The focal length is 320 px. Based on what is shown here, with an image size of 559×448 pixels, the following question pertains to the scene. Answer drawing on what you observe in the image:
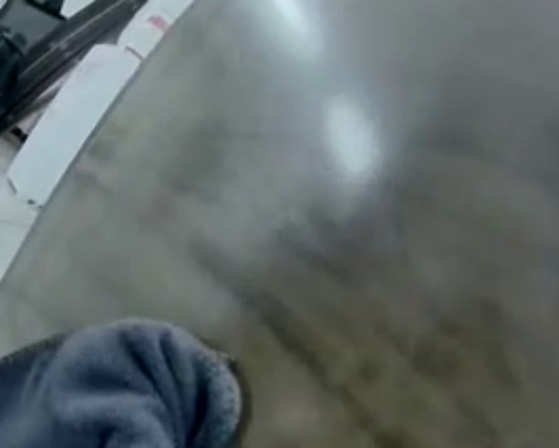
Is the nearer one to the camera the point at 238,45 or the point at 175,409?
the point at 175,409

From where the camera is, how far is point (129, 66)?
131.8 cm

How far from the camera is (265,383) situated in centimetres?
10.0

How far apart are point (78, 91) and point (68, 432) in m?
1.545

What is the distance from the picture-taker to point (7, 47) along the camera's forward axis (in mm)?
1297

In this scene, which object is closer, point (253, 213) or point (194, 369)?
point (194, 369)

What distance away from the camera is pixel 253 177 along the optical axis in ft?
0.435

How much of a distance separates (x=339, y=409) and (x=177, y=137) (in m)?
0.153

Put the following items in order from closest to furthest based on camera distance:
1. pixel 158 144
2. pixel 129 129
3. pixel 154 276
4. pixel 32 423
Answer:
1. pixel 32 423
2. pixel 154 276
3. pixel 158 144
4. pixel 129 129

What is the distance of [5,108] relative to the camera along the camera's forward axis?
164.8 cm

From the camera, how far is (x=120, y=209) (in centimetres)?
16.7

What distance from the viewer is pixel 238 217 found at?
0.125 metres

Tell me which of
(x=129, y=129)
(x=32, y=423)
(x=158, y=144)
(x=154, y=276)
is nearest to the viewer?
(x=32, y=423)

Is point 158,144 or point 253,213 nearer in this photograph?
point 253,213

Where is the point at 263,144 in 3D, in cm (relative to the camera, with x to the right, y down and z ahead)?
(-0.6, -3.4, 14.0)

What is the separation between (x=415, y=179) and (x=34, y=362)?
0.147 m

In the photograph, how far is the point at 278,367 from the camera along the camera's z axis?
92mm

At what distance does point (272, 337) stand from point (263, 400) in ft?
0.078

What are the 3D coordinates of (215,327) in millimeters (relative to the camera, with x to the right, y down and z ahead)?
(-21, 36, 106)

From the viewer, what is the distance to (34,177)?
116.0 centimetres

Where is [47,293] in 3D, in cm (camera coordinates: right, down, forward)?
(-15.0, 4.0, 16.5)

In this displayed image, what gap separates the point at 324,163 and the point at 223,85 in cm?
8.9

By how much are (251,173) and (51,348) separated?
0.349 ft
